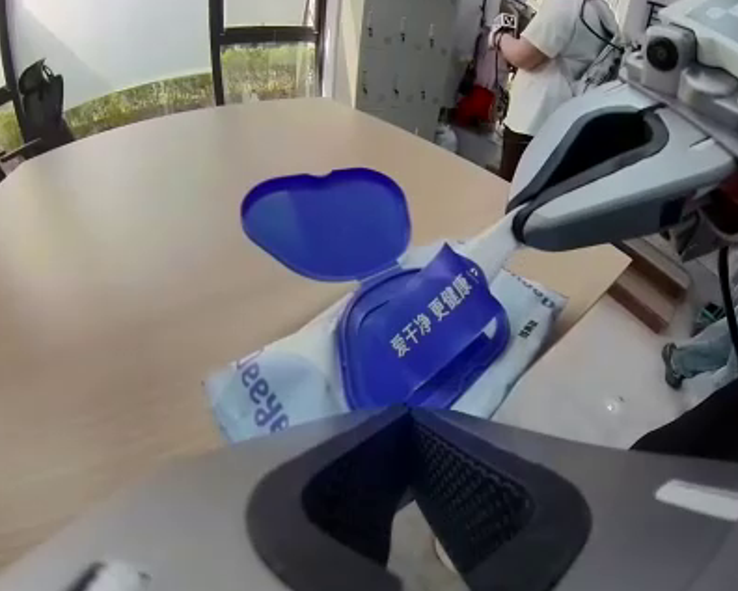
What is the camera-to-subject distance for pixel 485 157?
2.698 metres

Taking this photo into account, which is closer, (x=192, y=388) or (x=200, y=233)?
(x=192, y=388)

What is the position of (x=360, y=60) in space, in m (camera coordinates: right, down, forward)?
(-0.119, -1.877, 1.837)

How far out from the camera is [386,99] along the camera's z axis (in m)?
2.185

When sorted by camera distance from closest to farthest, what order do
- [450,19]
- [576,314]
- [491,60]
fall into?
[576,314], [450,19], [491,60]

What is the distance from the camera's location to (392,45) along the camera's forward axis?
1829 millimetres

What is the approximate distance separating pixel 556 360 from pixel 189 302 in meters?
1.456

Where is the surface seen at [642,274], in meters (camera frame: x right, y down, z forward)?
(1.845, -0.103, 1.399)

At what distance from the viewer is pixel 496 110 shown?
2.800m

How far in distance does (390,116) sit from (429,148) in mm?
2277

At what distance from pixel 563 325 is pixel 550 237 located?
166 millimetres

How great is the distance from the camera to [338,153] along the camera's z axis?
459mm

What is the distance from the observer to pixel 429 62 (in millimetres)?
2060

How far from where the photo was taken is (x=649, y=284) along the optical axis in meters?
1.338

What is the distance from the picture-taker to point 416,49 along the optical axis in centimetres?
192.3

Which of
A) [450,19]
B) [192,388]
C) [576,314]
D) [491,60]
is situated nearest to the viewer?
[192,388]

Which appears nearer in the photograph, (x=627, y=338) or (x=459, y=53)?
(x=627, y=338)

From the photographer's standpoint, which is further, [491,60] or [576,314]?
[491,60]

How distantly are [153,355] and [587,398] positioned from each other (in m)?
1.508

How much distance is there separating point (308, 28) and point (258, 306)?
10.295ft

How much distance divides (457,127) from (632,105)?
344.3 cm

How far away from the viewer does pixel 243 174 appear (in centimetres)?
38.9

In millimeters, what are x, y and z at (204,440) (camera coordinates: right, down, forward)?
(-98, 86, 149)
